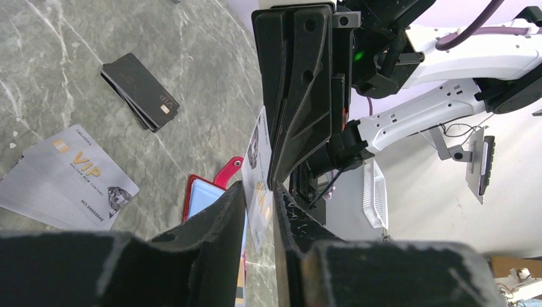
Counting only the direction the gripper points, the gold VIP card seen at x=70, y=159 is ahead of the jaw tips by 6.8 centimeters.
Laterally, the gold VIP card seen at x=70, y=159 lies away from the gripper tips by 17.2 centimeters to the left.
